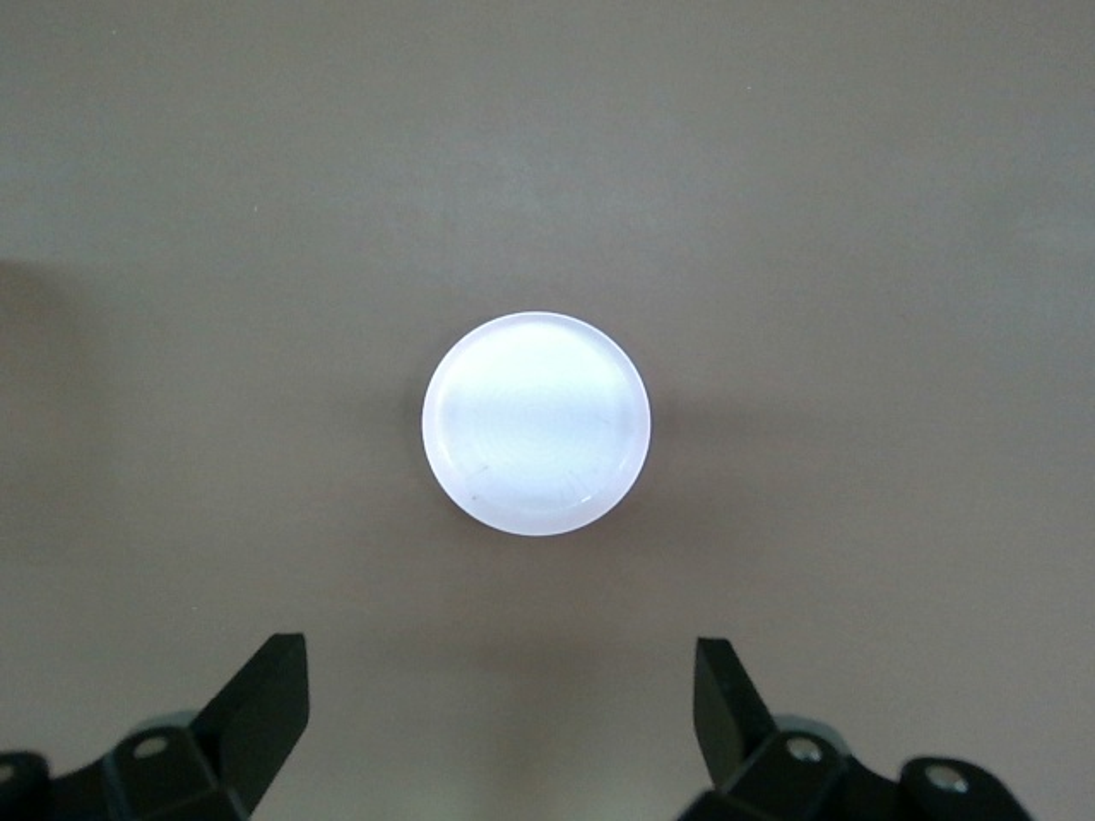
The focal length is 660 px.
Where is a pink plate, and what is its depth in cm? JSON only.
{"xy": [536, 423], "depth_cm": 54.7}
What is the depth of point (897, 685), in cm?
59.6
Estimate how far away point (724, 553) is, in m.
0.573
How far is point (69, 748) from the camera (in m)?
0.604
